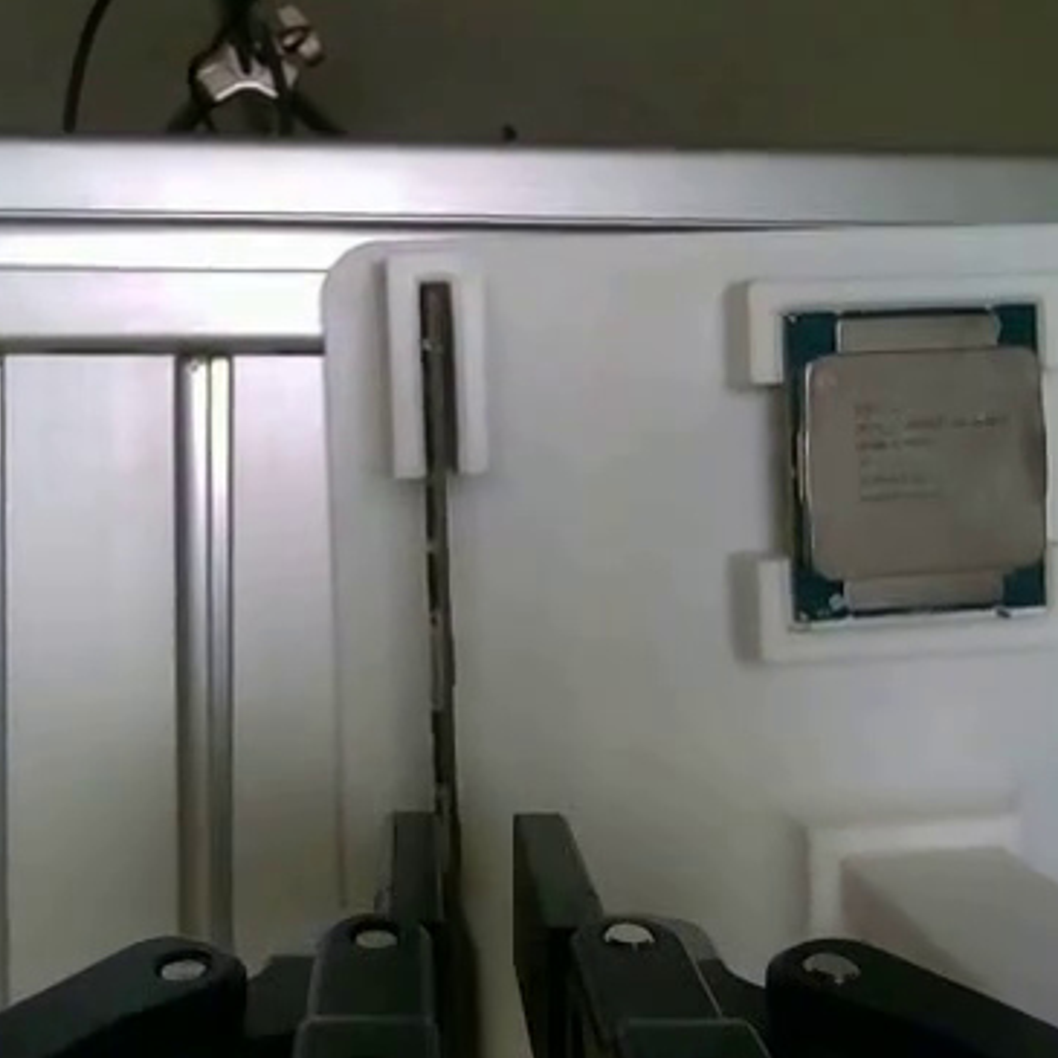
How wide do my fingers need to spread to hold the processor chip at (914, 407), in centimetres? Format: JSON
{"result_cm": 4.3}
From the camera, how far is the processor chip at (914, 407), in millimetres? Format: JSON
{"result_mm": 188}
